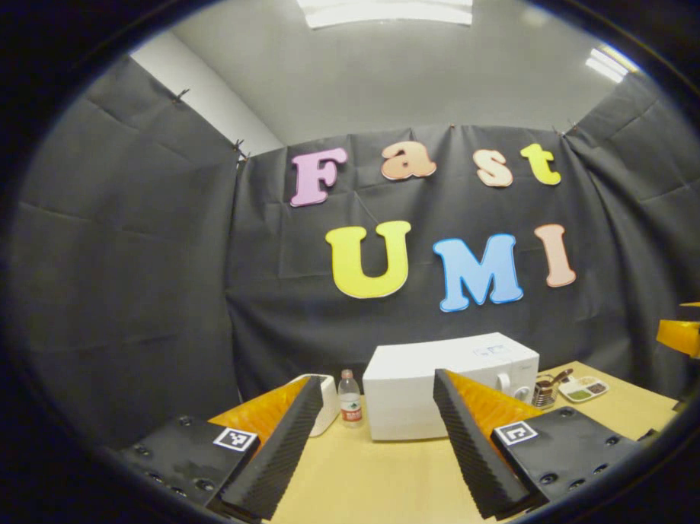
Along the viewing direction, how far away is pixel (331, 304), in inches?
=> 37.1
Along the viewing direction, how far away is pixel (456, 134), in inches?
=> 41.1
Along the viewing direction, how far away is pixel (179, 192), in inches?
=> 32.1
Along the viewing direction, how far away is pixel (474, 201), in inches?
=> 37.3
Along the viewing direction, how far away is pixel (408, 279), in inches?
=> 36.1
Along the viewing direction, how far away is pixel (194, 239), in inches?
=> 34.7
